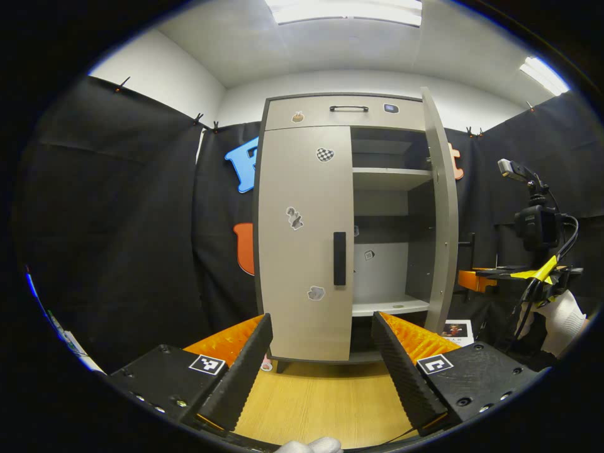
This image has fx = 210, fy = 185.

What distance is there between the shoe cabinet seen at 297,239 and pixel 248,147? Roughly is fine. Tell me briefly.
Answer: Around 76 centimetres.
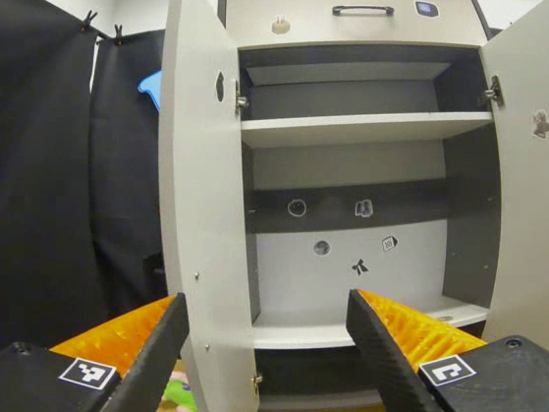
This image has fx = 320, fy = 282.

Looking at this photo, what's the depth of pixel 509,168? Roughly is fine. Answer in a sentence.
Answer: It's 36 centimetres away.
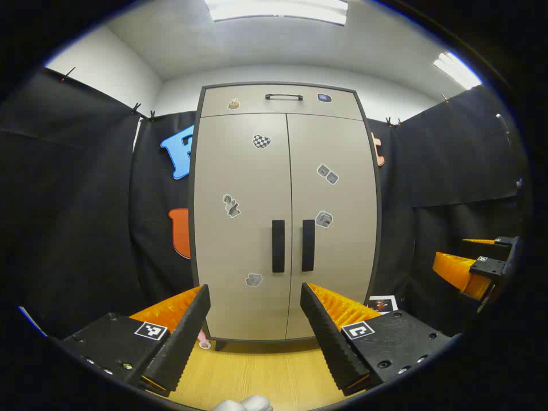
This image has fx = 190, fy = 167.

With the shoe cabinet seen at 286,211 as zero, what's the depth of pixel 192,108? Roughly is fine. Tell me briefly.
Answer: By about 85 centimetres.
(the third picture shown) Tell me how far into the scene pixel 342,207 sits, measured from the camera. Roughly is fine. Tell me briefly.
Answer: Roughly 46 centimetres from the viewpoint.
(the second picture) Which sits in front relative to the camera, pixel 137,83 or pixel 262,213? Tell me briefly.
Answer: Pixel 262,213.
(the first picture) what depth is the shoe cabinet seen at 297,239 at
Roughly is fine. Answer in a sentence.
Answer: I'd say 50 centimetres.
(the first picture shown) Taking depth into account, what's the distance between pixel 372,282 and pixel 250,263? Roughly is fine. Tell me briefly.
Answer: Roughly 58 centimetres.
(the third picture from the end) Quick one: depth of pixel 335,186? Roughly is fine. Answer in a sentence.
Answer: I'd estimate 49 centimetres.
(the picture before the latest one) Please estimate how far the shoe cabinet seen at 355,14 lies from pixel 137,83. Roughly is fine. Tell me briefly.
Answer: roughly 73 centimetres
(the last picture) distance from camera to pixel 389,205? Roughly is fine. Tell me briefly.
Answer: 98 centimetres or so.
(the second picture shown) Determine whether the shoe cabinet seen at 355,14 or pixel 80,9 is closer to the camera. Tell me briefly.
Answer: The shoe cabinet seen at 355,14, I think.
